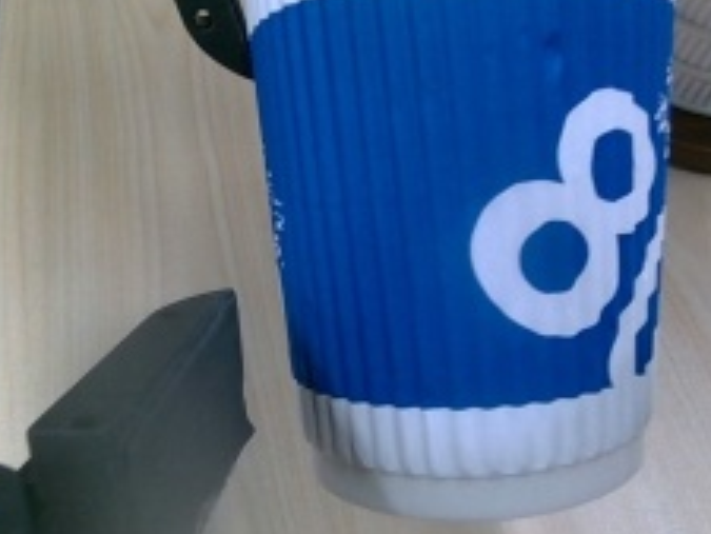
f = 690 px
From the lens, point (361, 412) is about 3.8 inches away.
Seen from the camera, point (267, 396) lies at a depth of 8.3 inches.
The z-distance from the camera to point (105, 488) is 2.7 inches.
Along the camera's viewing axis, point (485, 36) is 3.1 inches out.
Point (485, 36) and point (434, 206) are 0.8 inches apart.
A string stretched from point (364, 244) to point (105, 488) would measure 1.6 inches.
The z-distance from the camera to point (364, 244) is 3.5 inches.
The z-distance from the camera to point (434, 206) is 3.3 inches.
